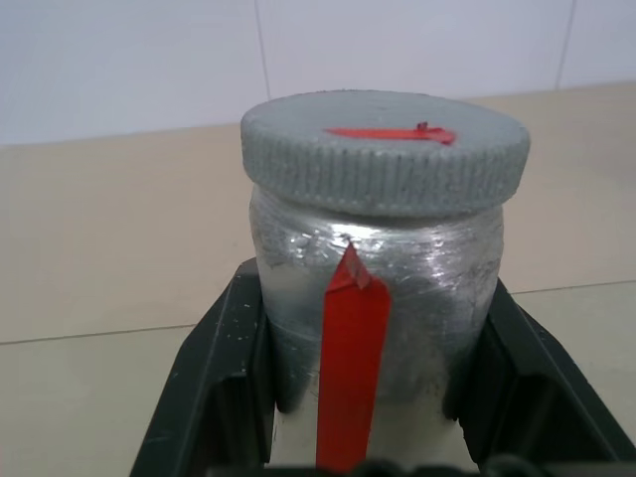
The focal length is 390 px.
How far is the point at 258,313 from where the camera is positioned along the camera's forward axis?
0.220 ft

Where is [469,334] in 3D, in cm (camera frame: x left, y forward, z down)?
(-2.4, 6.3, 1.5)

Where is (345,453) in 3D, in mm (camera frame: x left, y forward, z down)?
(-5, 67, 37)

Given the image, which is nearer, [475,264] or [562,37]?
[475,264]

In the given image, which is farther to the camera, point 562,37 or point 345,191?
point 562,37

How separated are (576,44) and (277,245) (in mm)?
650

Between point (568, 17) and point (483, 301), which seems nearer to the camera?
point (483, 301)

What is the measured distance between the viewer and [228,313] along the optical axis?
67 mm

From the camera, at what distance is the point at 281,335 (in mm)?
65

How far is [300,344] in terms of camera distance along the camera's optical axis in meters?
0.064

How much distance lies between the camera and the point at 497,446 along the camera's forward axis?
64 mm

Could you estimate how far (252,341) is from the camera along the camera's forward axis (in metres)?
0.062

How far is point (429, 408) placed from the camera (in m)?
0.066

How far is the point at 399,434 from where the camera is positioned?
0.067 metres

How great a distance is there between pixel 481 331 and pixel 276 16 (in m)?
0.534

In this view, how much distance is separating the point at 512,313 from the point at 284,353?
0.040 metres

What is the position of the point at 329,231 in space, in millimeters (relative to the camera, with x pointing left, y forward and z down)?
(-2, 57, -1)

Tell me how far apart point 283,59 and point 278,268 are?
0.525m

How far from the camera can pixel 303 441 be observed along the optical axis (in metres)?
0.073

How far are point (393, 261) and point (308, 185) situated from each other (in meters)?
0.016

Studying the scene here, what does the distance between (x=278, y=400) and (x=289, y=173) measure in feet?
0.144
